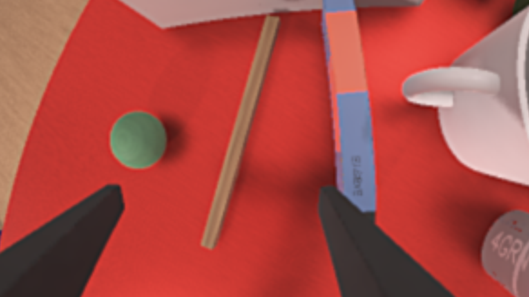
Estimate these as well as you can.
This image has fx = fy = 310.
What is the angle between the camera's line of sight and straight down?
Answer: 10°
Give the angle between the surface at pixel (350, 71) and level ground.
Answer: 0°
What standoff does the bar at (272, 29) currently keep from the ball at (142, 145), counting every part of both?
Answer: 4.2cm
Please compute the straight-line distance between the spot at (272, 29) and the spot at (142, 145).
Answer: 11.3cm
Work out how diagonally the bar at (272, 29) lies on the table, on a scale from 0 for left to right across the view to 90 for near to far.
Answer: 74°
